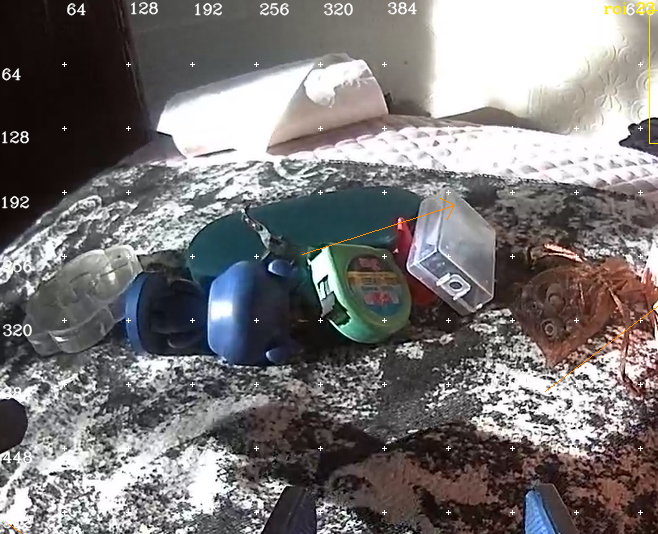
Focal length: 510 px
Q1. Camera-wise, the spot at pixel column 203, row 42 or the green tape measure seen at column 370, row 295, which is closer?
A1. The green tape measure seen at column 370, row 295 is in front.

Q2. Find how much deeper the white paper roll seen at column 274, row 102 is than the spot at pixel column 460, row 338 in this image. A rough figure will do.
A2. My estimate is 22 cm.

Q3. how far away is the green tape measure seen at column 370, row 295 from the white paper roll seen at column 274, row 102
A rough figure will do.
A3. My estimate is 30 cm.

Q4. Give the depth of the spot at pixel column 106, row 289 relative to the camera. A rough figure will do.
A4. Looks like 33 cm.

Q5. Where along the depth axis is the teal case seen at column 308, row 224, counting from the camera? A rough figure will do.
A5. Close to 31 cm.

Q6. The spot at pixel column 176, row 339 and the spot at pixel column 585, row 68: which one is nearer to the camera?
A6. the spot at pixel column 176, row 339

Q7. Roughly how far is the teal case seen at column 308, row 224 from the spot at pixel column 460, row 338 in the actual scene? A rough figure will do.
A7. The distance is about 11 cm.

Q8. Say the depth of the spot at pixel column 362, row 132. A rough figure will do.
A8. 51 cm from the camera.

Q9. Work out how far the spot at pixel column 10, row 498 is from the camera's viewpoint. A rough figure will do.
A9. 22 cm, roughly.

